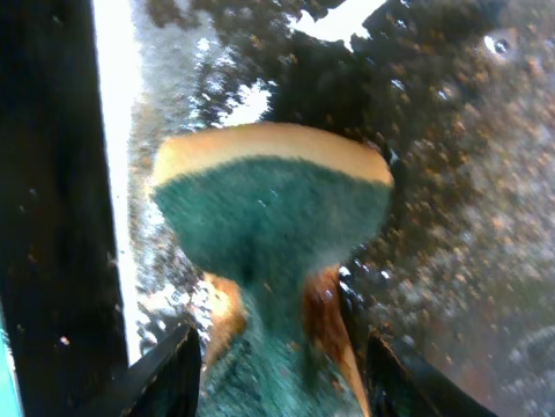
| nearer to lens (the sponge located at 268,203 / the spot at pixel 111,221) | the sponge located at 268,203 |
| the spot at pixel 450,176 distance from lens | 4 inches |
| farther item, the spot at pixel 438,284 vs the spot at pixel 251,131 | the spot at pixel 438,284 |
